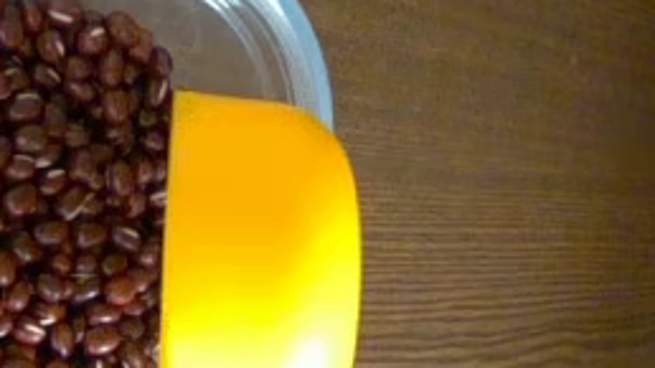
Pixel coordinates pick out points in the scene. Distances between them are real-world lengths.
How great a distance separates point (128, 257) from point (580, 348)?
30.6 cm

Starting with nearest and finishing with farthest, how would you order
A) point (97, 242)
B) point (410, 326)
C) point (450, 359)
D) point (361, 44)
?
point (97, 242) → point (361, 44) → point (410, 326) → point (450, 359)

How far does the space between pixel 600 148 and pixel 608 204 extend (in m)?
0.030

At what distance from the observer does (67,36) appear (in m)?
0.167

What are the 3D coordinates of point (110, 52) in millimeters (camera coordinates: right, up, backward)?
(-46, 28, -173)

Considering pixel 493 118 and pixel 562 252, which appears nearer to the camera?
pixel 493 118

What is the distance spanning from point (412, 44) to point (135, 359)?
17.6 centimetres

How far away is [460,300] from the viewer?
1.149 ft

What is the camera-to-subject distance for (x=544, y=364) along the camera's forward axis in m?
0.405

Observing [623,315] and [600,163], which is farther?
[623,315]

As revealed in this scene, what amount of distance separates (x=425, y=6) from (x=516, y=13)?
58 millimetres

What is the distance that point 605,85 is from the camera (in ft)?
1.358

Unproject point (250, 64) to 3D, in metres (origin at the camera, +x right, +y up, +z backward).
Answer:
(-0.016, 0.024, -0.171)

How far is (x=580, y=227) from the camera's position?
41.2cm

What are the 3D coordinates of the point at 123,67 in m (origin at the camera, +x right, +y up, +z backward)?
(-0.044, 0.025, -0.175)

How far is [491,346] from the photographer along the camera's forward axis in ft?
1.214

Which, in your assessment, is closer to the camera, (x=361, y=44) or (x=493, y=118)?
(x=361, y=44)

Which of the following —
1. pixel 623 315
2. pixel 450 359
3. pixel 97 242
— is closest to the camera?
pixel 97 242

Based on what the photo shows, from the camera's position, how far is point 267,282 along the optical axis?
0.103 meters

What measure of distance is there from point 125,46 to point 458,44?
0.182 meters

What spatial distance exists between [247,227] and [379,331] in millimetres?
220

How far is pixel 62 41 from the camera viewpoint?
0.167 meters

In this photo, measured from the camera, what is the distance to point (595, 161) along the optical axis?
41.5 cm
